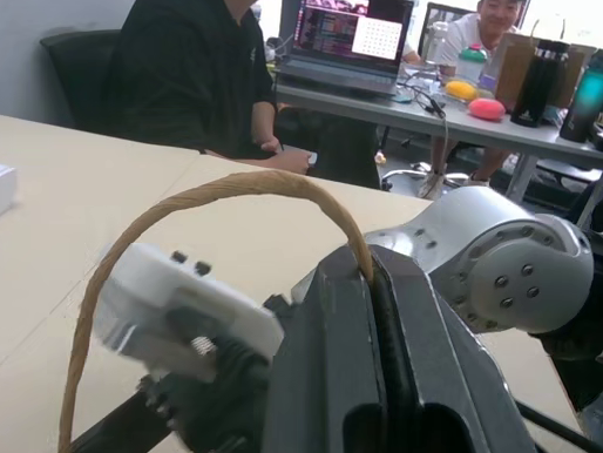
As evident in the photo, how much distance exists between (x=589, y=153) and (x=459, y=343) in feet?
4.318

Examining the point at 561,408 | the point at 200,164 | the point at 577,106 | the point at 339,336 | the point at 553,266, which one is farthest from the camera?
the point at 577,106

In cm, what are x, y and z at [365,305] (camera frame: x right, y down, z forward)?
(1.0, 1.2, 7.1)

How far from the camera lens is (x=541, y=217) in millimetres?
208

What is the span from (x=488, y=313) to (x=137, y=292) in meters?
0.154

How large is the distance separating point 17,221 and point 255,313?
1.545ft

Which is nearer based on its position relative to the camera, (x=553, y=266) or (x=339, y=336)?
(x=339, y=336)

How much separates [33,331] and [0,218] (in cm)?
20.9

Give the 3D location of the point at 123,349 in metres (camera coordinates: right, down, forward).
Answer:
(-0.058, 0.040, 0.151)

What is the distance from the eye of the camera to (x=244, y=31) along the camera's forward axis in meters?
1.021

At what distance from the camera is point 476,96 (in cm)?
131.3

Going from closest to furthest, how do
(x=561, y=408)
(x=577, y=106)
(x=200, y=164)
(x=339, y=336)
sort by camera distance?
1. (x=339, y=336)
2. (x=561, y=408)
3. (x=200, y=164)
4. (x=577, y=106)

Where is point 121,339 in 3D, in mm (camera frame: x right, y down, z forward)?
(-58, 36, 149)

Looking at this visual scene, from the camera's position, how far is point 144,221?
0.110m

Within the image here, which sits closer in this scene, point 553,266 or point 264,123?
point 553,266

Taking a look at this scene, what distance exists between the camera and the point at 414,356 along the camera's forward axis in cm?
6.3

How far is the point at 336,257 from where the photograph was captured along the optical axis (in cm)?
8.5

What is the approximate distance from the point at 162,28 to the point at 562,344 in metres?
0.885

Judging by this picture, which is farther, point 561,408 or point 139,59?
point 139,59

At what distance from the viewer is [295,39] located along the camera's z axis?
1394 mm

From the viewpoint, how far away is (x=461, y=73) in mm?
1458

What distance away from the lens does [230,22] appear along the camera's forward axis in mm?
951

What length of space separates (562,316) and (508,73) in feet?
3.976
